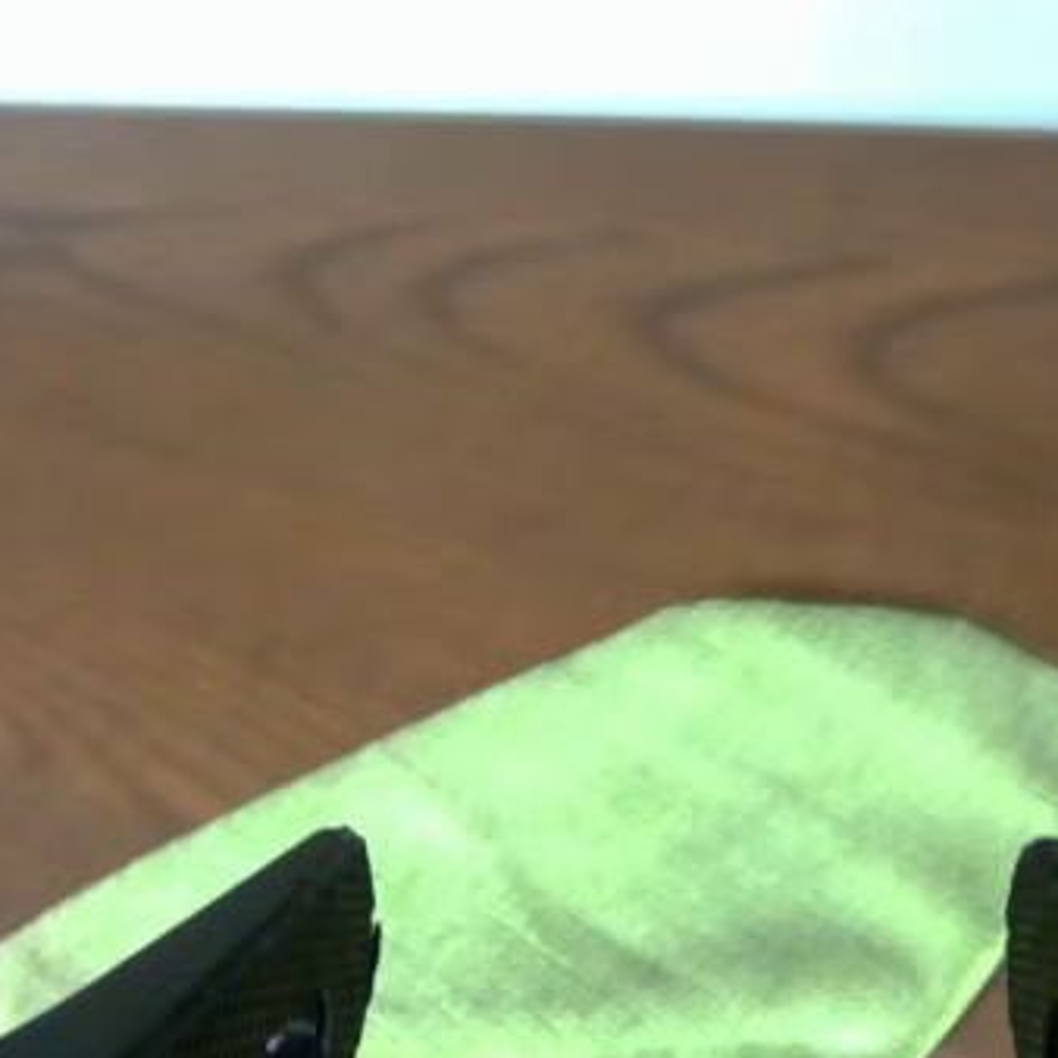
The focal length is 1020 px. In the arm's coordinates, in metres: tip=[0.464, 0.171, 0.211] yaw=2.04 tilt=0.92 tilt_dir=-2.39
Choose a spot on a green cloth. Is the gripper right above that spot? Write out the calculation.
Green cloth: pixel (702, 831)
Going straight down, the gripper lands at: (951, 994)
Gap right in the image: about -0.071 m
Gap up in the image: about 0.047 m
Image right, in the arm's axes = (cos(yaw), sin(yaw)) = (cos(2.04), sin(2.04)) = (-0.452, 0.892)
Image up, in the arm's axes = (-sin(yaw), cos(yaw)) = (-0.892, -0.452)
Move = gap right * image right + gap up * image up = -0.071 * (-0.452, 0.892) + 0.047 * (-0.892, -0.452) = (-0.010, -0.085) m
Goal = tip + move = (0.464, 0.171) + (-0.010, -0.085) = (0.454, 0.086) m
Distance to move = sqrt((-0.010)^2 + (-0.085)^2) = 0.086 m
Lined up (within 0.02 m)? 0.086 >= 0.02, so no
